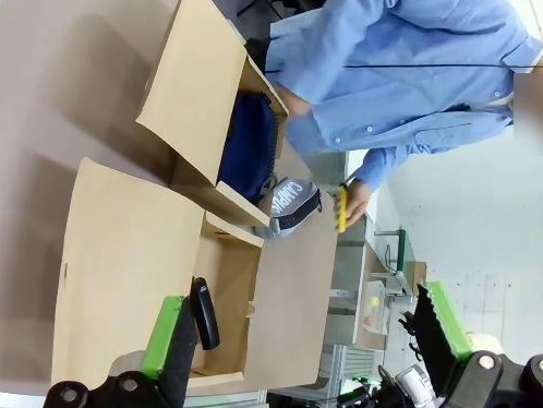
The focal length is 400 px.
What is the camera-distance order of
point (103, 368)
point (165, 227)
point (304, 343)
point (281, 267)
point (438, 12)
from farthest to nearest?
point (304, 343) → point (281, 267) → point (438, 12) → point (165, 227) → point (103, 368)

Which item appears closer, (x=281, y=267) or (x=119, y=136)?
(x=119, y=136)

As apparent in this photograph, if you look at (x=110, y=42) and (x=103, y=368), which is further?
(x=110, y=42)

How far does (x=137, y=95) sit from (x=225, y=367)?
0.459 metres

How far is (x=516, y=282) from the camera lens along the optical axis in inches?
115.38

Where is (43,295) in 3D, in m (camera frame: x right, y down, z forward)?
(-0.261, 0.104, 0.391)

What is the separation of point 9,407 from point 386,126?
3.121 ft

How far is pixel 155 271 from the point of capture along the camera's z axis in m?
0.445

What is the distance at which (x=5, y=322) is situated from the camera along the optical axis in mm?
343

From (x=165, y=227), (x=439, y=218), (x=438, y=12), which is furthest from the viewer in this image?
(x=439, y=218)

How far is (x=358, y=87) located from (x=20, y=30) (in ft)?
2.330

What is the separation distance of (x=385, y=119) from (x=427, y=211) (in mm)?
3004

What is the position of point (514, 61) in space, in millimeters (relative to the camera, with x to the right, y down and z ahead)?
(529, -312, 713)

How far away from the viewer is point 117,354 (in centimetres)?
37.9

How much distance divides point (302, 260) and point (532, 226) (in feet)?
10.103

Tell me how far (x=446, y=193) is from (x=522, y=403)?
3.634 meters

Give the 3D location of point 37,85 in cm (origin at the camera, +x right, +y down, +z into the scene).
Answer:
(-26.5, -13.2, 37.9)

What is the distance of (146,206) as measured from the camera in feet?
1.427

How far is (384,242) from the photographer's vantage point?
2334mm

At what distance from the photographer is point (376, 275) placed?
2170 millimetres

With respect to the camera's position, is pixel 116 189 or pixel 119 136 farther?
pixel 119 136

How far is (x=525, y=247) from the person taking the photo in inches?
119.49

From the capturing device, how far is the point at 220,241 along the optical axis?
2.313 ft
